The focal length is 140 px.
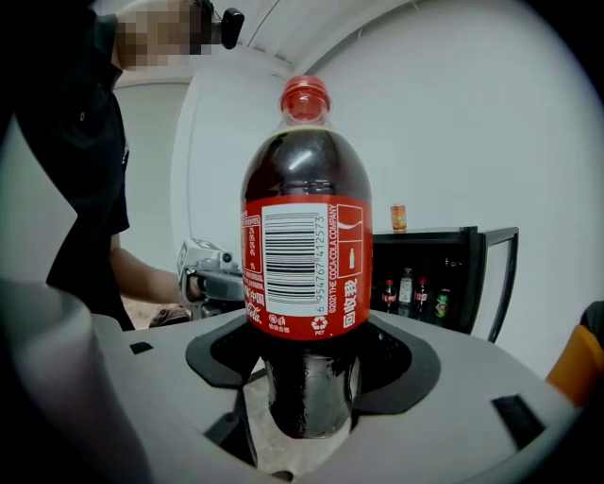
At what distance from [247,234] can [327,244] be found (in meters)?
0.04

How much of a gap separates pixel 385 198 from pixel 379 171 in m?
0.17

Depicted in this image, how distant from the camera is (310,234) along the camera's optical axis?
0.06 meters

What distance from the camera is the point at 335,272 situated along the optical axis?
66 mm

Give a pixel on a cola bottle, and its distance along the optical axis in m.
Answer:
(306, 254), 0.064 m

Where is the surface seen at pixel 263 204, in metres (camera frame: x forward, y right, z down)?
(0.066, -0.020, -0.017)

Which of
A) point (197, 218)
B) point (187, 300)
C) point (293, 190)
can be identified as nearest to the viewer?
point (293, 190)

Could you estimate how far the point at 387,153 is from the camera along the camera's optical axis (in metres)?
0.71

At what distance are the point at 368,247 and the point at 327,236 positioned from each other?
0.03 metres

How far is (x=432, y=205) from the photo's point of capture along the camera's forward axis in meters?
0.58

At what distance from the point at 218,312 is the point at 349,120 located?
4.230ft

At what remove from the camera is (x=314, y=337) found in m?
0.07

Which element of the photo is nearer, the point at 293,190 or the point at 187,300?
the point at 293,190

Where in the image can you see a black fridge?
(444, 284)

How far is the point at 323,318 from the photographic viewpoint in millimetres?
66

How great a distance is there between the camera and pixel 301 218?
63 mm

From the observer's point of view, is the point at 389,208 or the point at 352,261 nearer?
the point at 352,261

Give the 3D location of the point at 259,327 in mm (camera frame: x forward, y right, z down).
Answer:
(73, -27, 51)

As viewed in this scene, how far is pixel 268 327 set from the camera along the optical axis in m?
0.07
